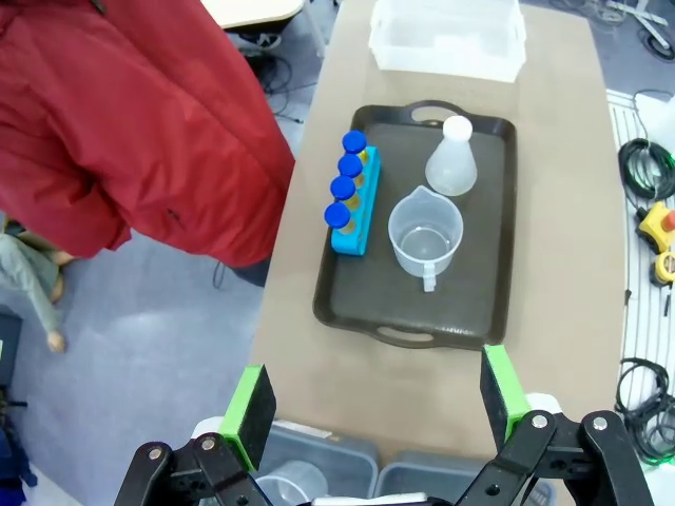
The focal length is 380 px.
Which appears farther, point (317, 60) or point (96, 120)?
point (317, 60)

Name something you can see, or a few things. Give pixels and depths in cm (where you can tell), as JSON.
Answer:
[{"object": "blue rack", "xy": [350, 245], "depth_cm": 55.6}, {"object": "dark tray", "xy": [496, 265], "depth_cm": 55.7}, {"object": "clear handled jug", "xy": [424, 235]}, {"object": "white conical flask", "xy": [454, 160], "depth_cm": 51.9}]

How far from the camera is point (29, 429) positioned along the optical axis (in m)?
1.72

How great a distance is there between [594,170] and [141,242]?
6.383 feet

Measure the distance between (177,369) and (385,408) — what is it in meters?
1.37

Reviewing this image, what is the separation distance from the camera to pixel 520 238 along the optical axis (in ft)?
1.85

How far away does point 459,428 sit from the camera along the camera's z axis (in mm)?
510

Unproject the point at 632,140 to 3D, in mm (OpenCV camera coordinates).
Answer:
(659, -268, 655)

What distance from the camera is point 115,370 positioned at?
5.475ft

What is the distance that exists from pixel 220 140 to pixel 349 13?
481 millimetres

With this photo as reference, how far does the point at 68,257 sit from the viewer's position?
6.094ft

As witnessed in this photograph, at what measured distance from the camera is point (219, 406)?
1520 mm

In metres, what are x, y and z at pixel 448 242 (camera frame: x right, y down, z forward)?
(0.167, -0.025, 0.574)

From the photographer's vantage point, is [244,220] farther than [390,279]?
Yes

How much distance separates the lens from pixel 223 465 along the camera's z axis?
8.0 cm

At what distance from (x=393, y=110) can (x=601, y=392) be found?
590 mm

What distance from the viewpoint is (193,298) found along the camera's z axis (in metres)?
1.68

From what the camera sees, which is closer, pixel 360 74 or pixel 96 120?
pixel 96 120
